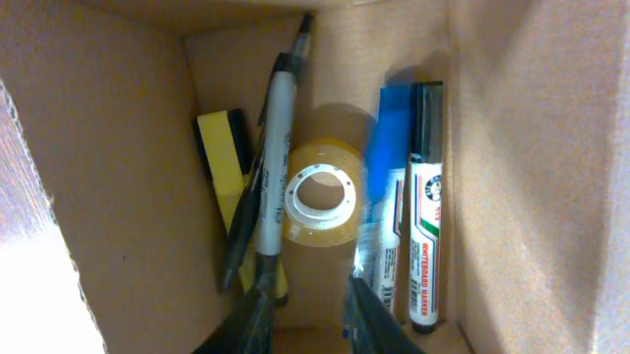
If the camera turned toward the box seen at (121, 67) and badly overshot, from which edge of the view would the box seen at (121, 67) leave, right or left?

right

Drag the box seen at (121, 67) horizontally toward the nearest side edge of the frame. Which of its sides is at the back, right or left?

right

